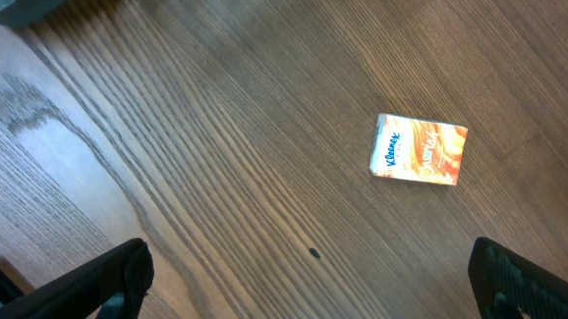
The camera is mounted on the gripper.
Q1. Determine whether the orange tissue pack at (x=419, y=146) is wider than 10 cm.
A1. nope

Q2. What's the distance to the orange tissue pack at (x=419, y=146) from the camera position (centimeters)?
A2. 26.3

